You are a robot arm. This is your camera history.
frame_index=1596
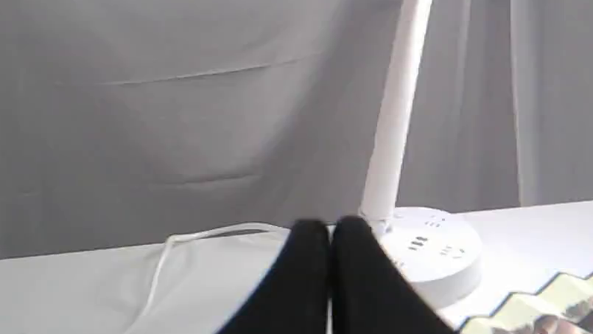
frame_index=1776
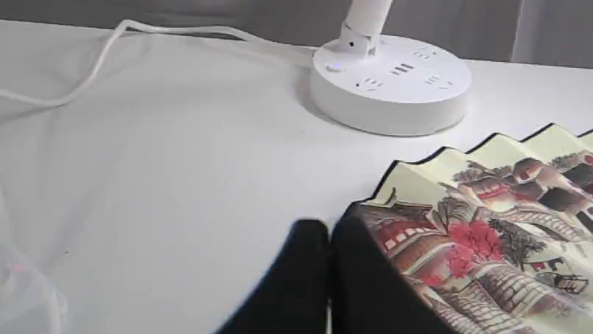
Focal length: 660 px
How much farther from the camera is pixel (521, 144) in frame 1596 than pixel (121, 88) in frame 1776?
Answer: 2.9 ft
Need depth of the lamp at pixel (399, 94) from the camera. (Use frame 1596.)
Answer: about 2.1 ft
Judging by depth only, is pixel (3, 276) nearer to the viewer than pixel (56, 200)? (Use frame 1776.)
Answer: yes
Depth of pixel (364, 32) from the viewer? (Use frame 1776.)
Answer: about 1.9 ft
